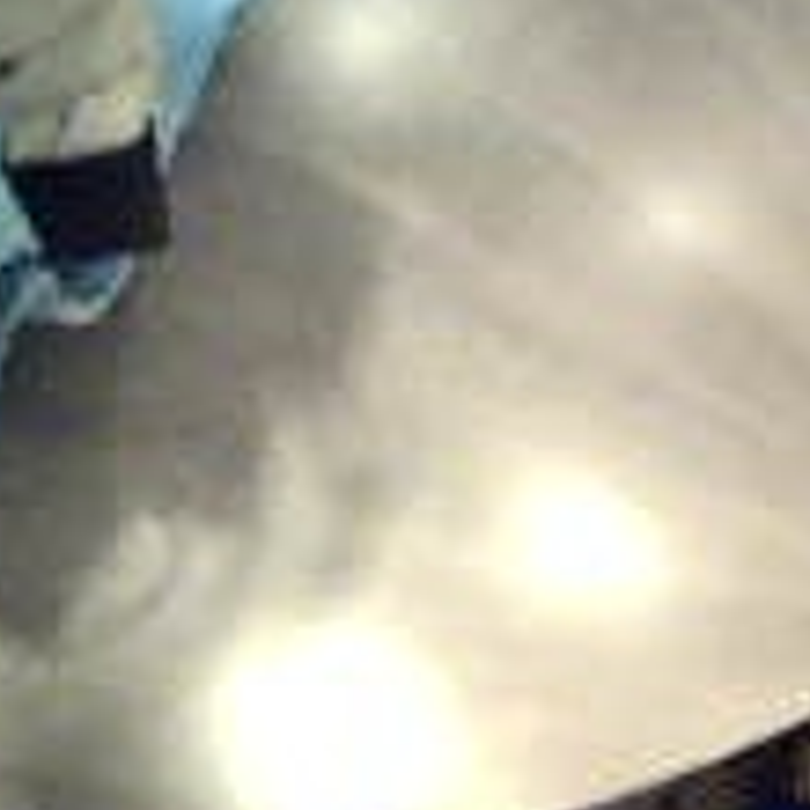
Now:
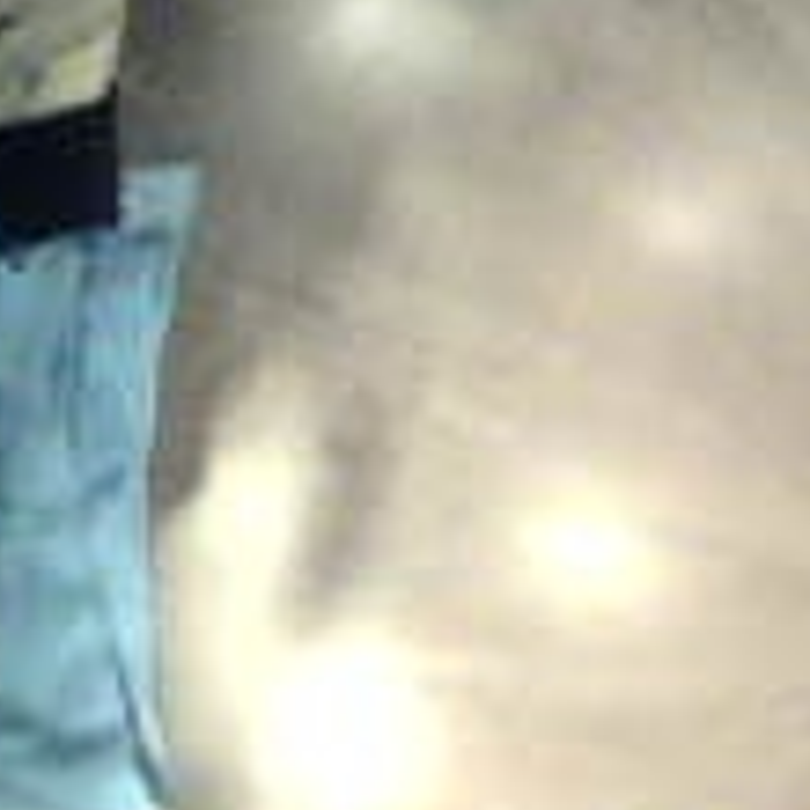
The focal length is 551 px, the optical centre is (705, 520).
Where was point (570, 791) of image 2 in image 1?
[470, 386]
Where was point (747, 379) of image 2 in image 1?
[644, 85]
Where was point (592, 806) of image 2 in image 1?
[493, 420]
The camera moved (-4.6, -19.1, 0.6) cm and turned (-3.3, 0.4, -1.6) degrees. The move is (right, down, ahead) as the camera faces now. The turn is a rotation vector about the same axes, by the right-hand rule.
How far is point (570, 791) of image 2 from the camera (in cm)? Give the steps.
Match in image 1: (470, 386)
Lens distortion: too large to triangulate
Estimated depth ≈ 21.8 cm
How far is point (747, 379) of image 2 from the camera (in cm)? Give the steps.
Match in image 1: (644, 85)
Lens distortion: too large to triangulate
Estimated depth ≈ 23.0 cm
